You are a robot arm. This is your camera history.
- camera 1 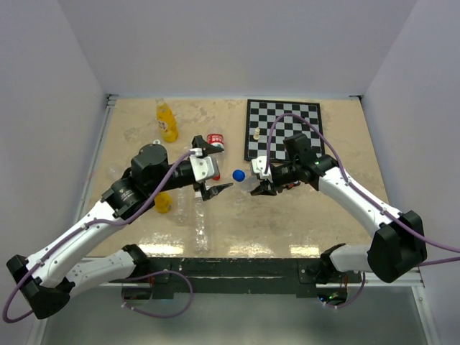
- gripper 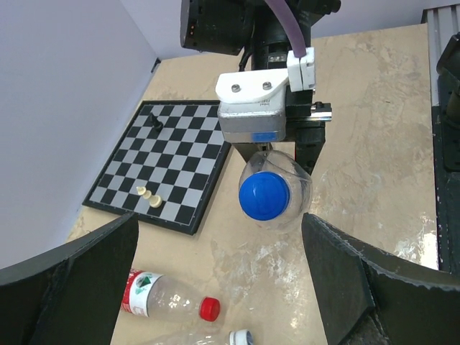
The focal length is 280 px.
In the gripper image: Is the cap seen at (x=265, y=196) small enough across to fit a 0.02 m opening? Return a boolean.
false
